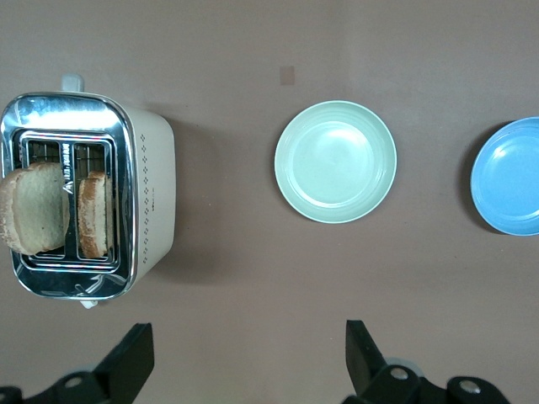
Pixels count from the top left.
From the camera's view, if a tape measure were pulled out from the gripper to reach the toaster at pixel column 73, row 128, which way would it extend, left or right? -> left
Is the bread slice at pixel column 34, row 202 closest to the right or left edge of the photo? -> left
